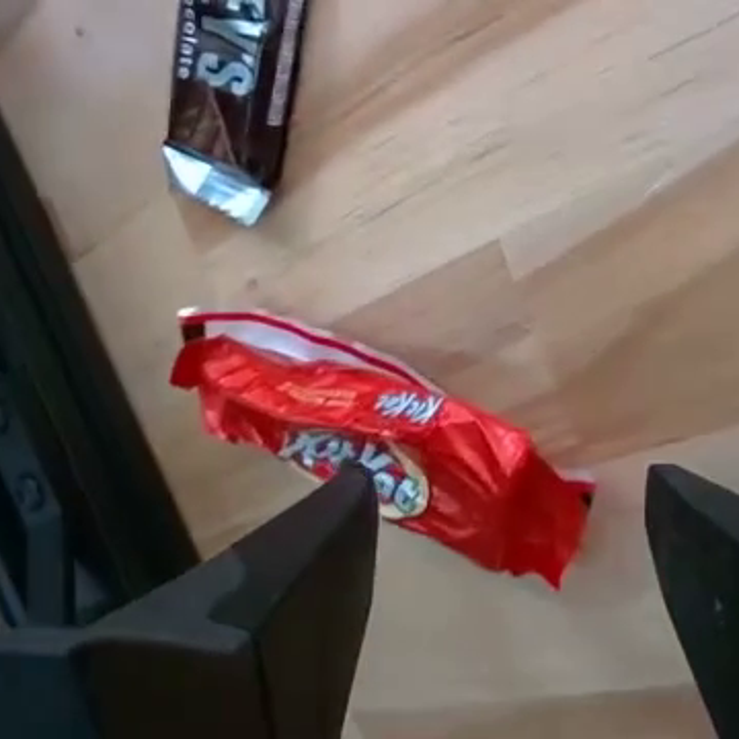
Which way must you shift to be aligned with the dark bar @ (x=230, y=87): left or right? left
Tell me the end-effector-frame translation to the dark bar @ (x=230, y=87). 2.0 inches left / 2.5 inches up / 1.5 inches forward
